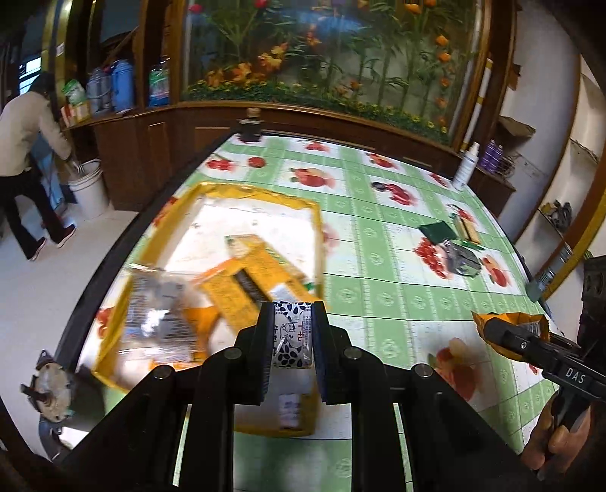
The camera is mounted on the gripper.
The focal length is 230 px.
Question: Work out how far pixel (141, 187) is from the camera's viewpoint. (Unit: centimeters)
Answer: 130.3 centimeters

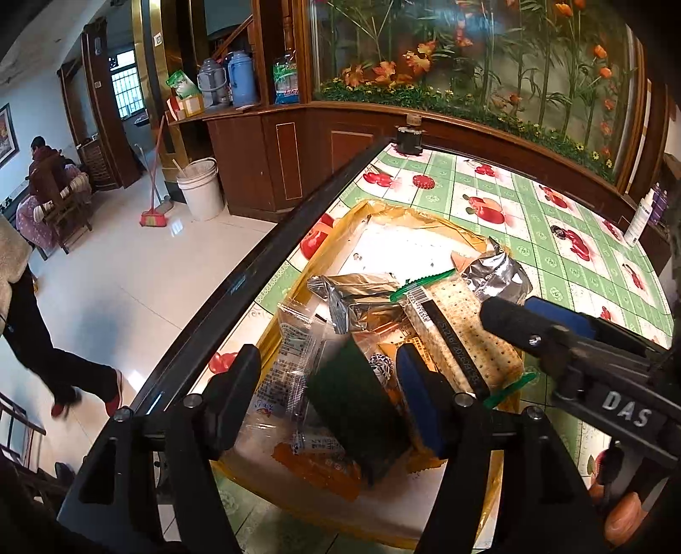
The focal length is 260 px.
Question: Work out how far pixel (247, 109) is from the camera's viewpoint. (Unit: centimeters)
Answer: 118.3 centimeters

